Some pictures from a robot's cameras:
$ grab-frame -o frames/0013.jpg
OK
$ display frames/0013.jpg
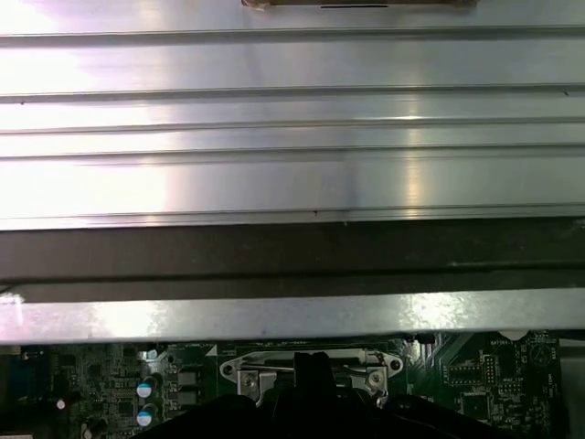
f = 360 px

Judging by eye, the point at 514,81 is 239 millimeters from the camera.
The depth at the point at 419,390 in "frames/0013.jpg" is 203 millimeters.
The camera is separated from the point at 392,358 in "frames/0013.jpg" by 203 millimeters.
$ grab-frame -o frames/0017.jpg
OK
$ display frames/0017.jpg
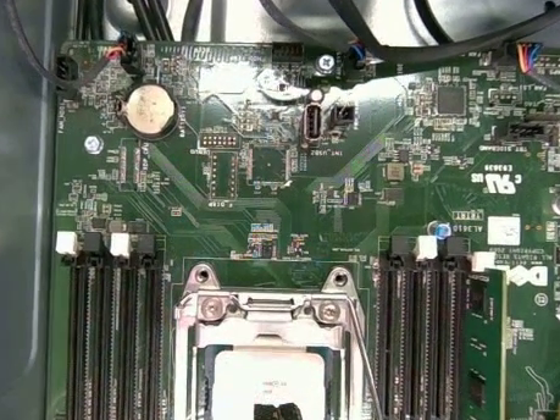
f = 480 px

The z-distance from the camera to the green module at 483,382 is 176 millimeters.
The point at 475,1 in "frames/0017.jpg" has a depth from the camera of 218 millimeters.
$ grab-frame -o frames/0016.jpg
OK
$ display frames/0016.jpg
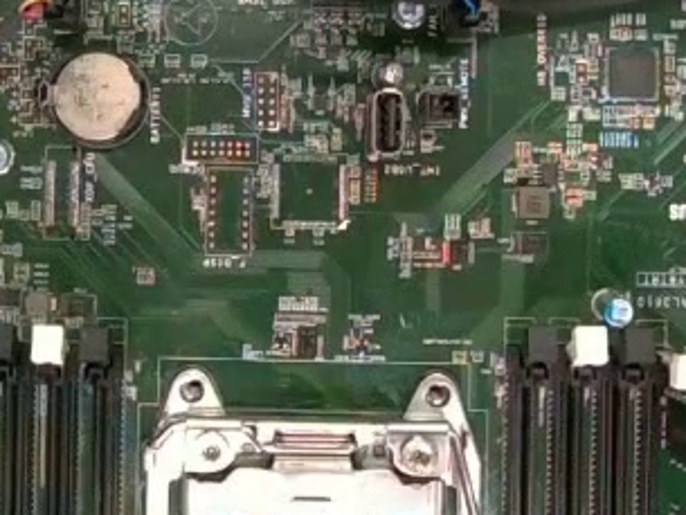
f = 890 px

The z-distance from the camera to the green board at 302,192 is 204 millimeters.
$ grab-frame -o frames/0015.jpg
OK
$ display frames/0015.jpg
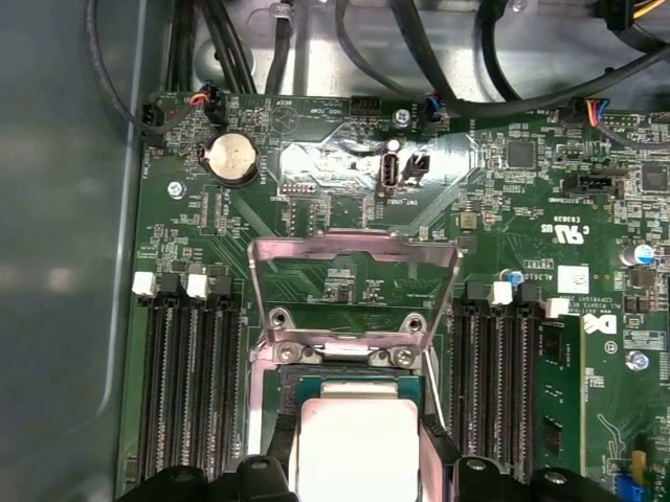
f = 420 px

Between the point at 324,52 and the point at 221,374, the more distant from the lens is the point at 324,52.
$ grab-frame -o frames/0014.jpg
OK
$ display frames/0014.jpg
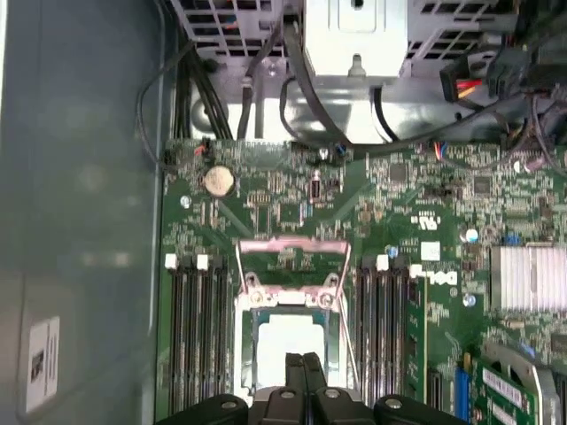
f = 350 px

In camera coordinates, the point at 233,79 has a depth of 265 millimeters.
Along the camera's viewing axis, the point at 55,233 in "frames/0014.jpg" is 136 millimeters out.
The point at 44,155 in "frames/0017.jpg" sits 190 millimeters from the camera.
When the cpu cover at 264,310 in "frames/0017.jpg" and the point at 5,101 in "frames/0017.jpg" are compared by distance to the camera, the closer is the point at 5,101 in "frames/0017.jpg".
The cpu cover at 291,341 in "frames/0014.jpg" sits 228 millimeters from the camera.
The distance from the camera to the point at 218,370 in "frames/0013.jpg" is 203 millimeters.
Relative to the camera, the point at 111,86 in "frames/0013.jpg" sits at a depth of 234 millimeters.
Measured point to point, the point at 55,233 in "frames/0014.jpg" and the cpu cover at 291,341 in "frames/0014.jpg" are 152 millimeters apart.
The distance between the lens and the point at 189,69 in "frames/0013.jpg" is 235 millimeters.
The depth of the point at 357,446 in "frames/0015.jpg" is 142 millimeters.
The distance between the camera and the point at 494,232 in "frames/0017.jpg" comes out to 200 millimeters.
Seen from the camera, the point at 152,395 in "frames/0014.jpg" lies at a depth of 235 millimeters.
